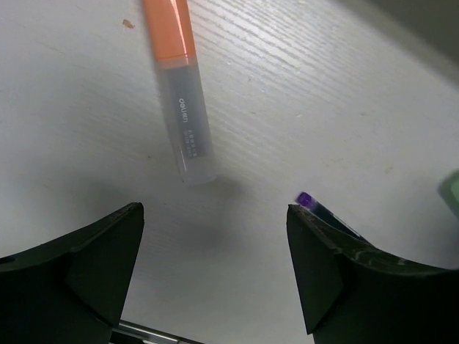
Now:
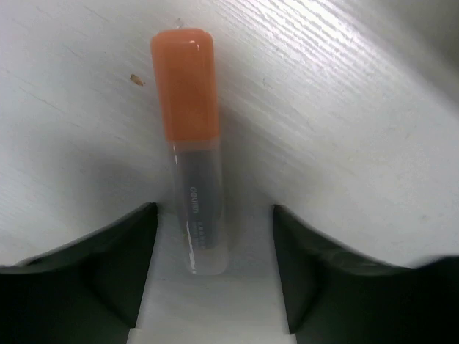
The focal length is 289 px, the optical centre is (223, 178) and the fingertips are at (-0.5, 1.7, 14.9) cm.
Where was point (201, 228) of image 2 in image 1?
[191, 136]
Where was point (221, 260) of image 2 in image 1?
[212, 168]
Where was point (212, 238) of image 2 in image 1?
[202, 147]
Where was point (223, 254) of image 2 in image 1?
[213, 164]
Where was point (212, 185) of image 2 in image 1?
[196, 99]
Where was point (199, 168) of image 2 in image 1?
[184, 82]
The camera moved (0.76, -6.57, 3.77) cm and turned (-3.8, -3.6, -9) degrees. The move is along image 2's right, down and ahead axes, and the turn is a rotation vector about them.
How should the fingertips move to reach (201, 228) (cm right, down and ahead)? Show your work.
Match in image 1: (191, 136)
Lens distortion: small
With the camera's turn undone = (191, 136) rotated by (3.8, 3.6, 9) degrees = (217, 113)
Shift in y = 113 - 228 = -115 px
Pixels from centre = 113 - 178 = -65 px
Depth = (focal length * move down - pixels from centre * move ahead) / shift = (289 * (-6.57) - (-65) * 3.77) / (-115) = (-1898.73 - (-245.05)) / (-115) = -1653.68 / (-115) = 14.4 cm
Right of the camera = (x - centre x) * depth / focal length = (201 - 223) * 14.4 / 289 = -1.1 cm
Down from the camera = (y - centre y) * depth / focal length = (228 - 178) * 14.4 / 289 = 2.5 cm
Offset = (right, down, depth) - fingertips = (-1.1, 2.5, 14.4) - (-0.5, 1.7, 14.9) = (-0.6, 0.8, -0.5) cm
If I closed now, would that point be between the fingertips? yes
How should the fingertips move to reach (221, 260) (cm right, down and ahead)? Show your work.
Match in image 1: (212, 168)
Lens distortion: small
With the camera's turn undone = (212, 168) rotated by (3.8, 3.6, 9) degrees = (233, 149)
Shift in y = 149 - 260 = -111 px
Pixels from centre = 149 - 178 = -29 px
Depth = (focal length * move down - pixels from centre * move ahead) / shift = (289 * (-6.57) - (-29) * 3.77) / (-111) = (-1898.73 - (-109.33)) / (-111) = -1789.4 / (-111) = 16.1 cm
Right of the camera = (x - centre x) * depth / focal length = (221 - 223) * 16.1 / 289 = -0.1 cm
Down from the camera = (y - centre y) * depth / focal length = (260 - 178) * 16.1 / 289 = 4.6 cm
Offset = (right, down, depth) - fingertips = (-0.1, 4.6, 16.1) - (-0.5, 1.7, 14.9) = (0.4, 2.9, 1.2) cm
If I closed now, would that point be between the fingertips? no
